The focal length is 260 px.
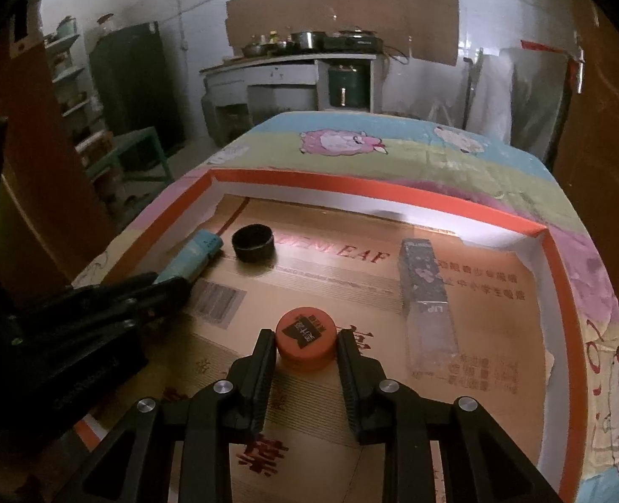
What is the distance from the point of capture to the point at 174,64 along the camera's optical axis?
1.840 metres

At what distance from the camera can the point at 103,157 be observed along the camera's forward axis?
0.924m

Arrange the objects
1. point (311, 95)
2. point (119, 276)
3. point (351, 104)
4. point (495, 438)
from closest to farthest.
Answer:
point (495, 438)
point (119, 276)
point (351, 104)
point (311, 95)

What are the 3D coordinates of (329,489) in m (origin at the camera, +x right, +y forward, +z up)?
(0.009, 0.078, -0.103)

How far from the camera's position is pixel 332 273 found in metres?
0.165

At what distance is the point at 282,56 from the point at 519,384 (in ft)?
5.541

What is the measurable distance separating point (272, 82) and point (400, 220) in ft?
5.275

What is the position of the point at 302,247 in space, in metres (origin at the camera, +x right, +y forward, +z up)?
(-0.005, 0.184, 0.003)

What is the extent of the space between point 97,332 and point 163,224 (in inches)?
5.33

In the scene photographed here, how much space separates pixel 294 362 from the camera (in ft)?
0.362

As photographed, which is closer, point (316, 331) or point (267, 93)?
point (316, 331)

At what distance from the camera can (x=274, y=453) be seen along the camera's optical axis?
0.303 ft

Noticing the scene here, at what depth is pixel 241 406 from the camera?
0.217ft

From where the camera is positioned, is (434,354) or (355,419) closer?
(355,419)

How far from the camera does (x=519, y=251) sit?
156mm

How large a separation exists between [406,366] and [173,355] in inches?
5.15

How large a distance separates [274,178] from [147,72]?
2.621 metres

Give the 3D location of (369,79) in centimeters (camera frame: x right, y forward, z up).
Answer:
(35.6, 128.3, 103.5)

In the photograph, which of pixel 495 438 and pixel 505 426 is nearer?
pixel 495 438

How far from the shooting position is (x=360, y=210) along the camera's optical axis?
0.201 metres

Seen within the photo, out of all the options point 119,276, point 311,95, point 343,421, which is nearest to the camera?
point 343,421

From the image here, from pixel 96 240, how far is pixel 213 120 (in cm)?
198.8

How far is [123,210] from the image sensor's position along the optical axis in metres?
1.297
